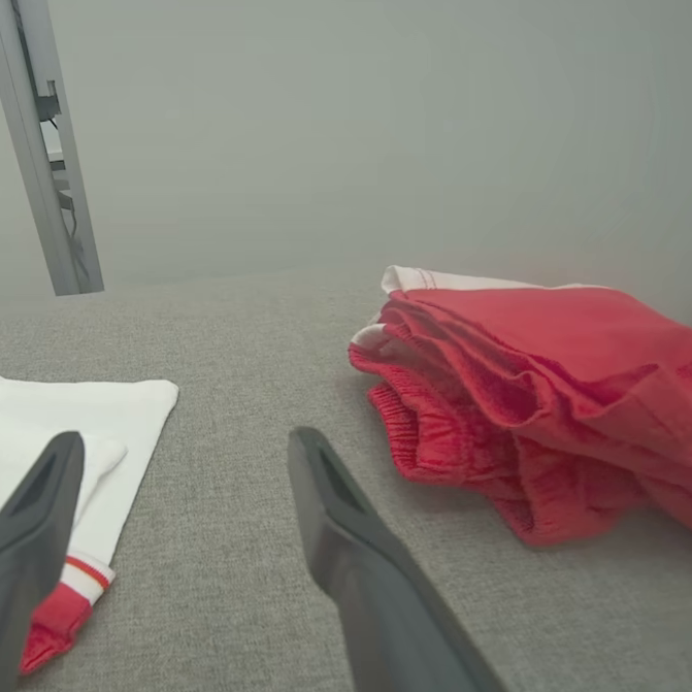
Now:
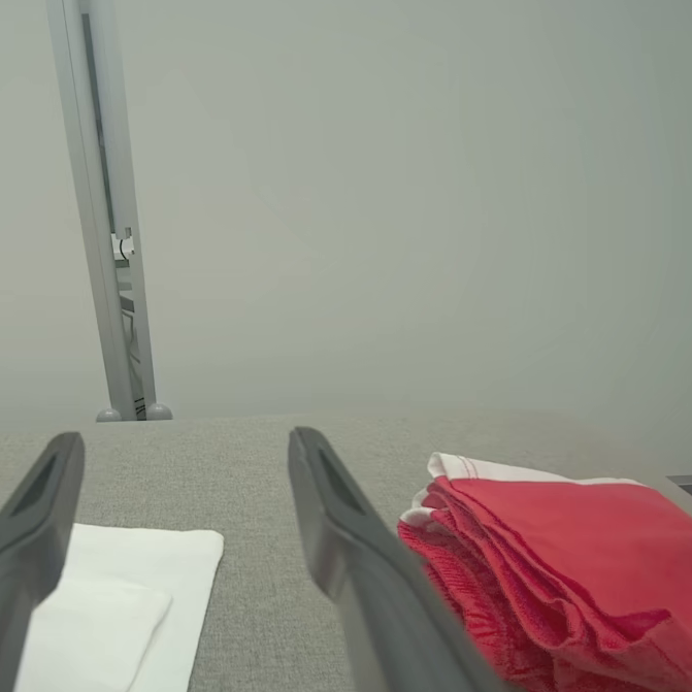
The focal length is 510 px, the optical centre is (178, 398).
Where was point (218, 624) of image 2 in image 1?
[151, 464]
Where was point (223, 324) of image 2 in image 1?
[169, 195]
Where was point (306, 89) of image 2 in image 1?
out of view
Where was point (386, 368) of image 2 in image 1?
[346, 236]
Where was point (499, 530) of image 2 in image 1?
[459, 324]
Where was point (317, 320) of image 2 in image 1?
[271, 185]
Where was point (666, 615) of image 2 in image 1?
[653, 368]
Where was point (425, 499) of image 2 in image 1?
[379, 319]
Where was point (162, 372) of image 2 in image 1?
[108, 256]
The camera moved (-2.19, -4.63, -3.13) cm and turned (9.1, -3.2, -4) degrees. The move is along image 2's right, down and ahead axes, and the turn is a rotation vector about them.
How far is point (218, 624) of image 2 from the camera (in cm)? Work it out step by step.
In image 1: (151, 464)
Lens distortion: small
With the camera's turn undone = (151, 464) rotated by (-9.1, 3.2, 4) degrees = (172, 547)
Shift in y = 547 - 624 = -77 px
Pixels from centre = 547 - 398 = 149 px
Depth = (focal length × move down - pixels from centre × move ahead) / shift = (510 × (-4.63) - 149 × (-3.13)) / (-77) = (-2361.3 - (-466.37)) / (-77) = -1894.93 / (-77) = 24.6 cm
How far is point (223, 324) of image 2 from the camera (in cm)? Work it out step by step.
In image 1: (169, 195)
Lens distortion: small
With the camera's turn undone = (169, 195) rotated by (-9.1, 3.2, 4) degrees = (208, 285)
Shift in y = 285 - 324 = -39 px
Pixels from centre = 285 - 398 = -113 px
Depth = (focal length × move down - pixels from centre × move ahead) / shift = (510 × (-4.63) - (-113) × (-3.13)) / (-39) = (-2361.3 - 353.69) / (-39) = -2714.99 / (-39) = 69.6 cm
